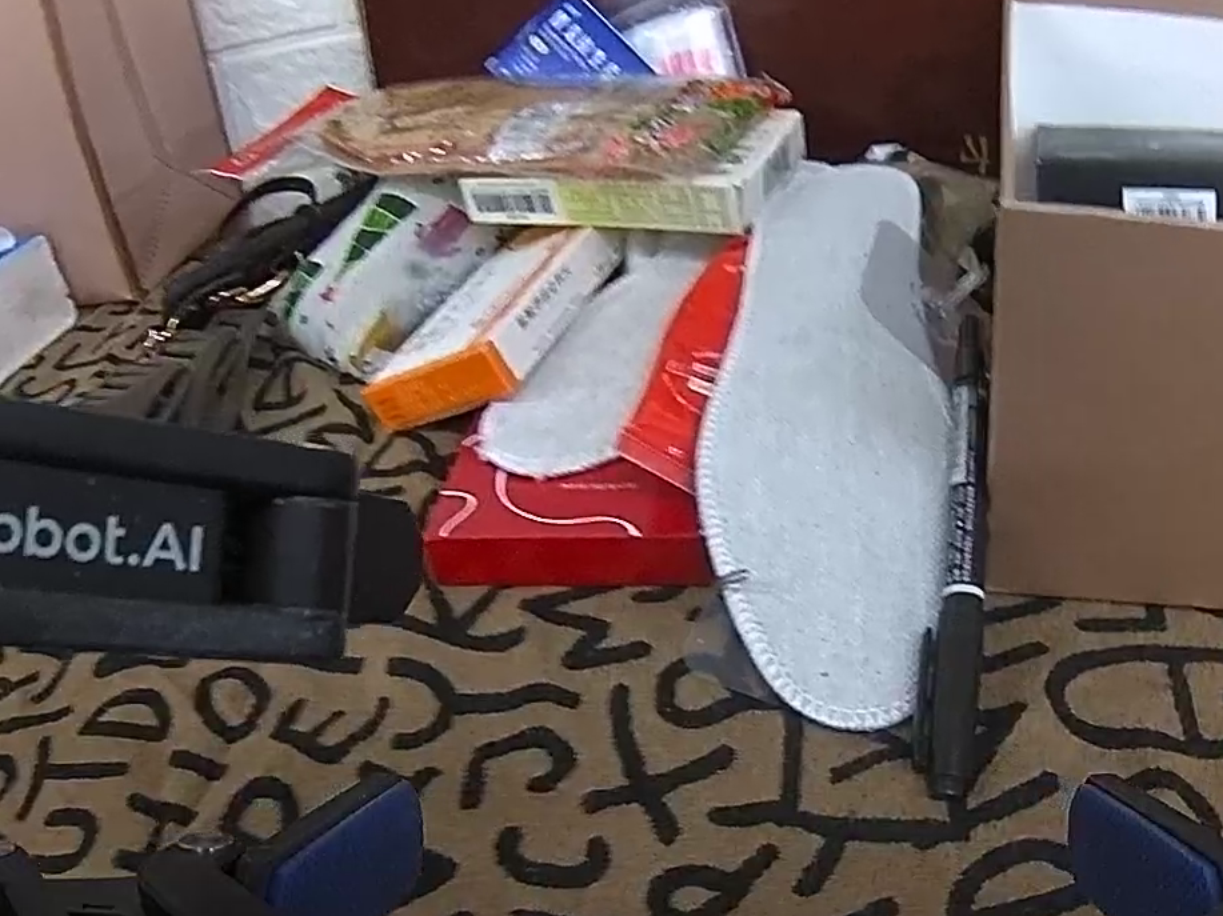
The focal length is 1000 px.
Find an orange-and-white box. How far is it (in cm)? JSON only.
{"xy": [519, 302], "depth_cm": 32.3}
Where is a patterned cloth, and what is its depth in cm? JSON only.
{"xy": [659, 860], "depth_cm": 21.4}
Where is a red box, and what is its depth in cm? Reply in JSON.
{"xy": [615, 524], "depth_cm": 27.6}
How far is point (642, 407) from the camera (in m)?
0.283
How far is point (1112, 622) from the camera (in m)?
0.261
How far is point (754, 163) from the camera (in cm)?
32.9
